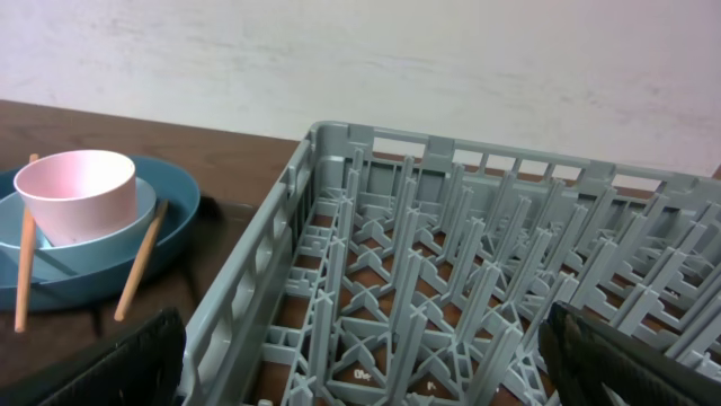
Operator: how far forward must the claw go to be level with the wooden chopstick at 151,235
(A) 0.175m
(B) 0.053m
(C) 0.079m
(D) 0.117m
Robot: (A)
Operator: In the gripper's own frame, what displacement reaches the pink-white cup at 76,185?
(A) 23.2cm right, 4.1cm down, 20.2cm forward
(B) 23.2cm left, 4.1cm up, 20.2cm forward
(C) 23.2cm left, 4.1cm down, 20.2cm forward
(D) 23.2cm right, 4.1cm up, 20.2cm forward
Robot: (C)
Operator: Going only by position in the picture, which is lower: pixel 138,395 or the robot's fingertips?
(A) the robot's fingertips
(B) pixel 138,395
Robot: (B)
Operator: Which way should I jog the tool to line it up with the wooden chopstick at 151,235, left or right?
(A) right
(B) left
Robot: (B)
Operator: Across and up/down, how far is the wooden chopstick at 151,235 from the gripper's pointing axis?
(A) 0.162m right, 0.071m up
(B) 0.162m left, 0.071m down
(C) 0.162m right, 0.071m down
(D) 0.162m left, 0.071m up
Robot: (B)
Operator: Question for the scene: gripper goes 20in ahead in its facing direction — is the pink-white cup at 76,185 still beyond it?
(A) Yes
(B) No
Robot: (B)
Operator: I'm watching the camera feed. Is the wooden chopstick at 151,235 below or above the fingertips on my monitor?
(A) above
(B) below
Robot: (A)
